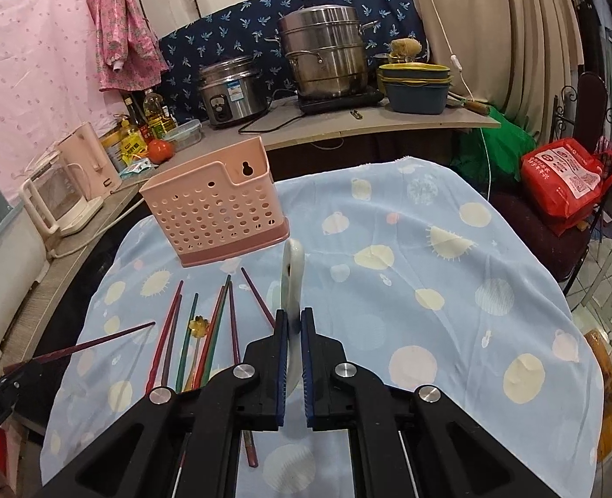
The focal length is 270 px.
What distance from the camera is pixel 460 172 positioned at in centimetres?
80.7

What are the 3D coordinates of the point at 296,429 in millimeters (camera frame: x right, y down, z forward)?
(-7, 160, 201)

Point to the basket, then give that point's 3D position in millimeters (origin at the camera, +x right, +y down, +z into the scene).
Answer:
(215, 202), at (-122, -63, 347)

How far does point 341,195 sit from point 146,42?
115.4 centimetres

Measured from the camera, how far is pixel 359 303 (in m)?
0.289

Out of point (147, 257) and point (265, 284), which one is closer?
point (265, 284)

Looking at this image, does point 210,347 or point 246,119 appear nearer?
point 210,347

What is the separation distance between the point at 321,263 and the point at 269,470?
24.2 cm

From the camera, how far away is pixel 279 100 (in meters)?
1.116

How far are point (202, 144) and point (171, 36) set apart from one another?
0.670 m

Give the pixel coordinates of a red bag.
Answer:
(565, 179)

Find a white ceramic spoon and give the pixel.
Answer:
[292,273]

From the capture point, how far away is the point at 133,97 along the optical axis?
2.978 feet

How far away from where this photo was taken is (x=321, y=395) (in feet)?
0.219

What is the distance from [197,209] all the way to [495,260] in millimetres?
385

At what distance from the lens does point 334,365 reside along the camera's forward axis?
0.259 ft

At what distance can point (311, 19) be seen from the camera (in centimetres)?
59.1

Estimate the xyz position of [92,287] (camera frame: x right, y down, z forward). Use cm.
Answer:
(-60.3, 10.8, 58.2)

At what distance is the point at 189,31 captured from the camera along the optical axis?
2.733 feet

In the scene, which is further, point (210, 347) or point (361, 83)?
point (361, 83)
